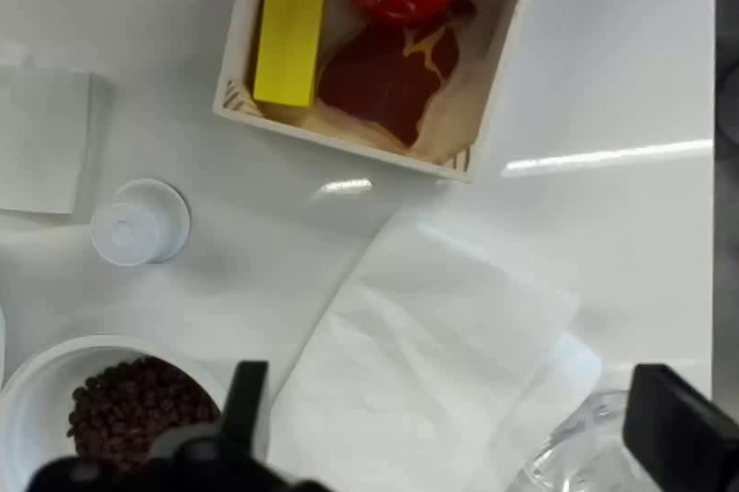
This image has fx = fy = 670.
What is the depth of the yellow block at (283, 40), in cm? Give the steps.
Physical span ≈ 2.9 cm
Edge pixels: (259, 38), (317, 45)
Apparent span = √((317 - 259)² + (45 - 38)²) = 58 px
Distance from the camera = focal length × physical span / apparent span = 670 × 2.9 / 58 = 33.5 cm
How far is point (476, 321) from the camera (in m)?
0.386
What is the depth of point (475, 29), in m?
0.358
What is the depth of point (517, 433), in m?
0.404
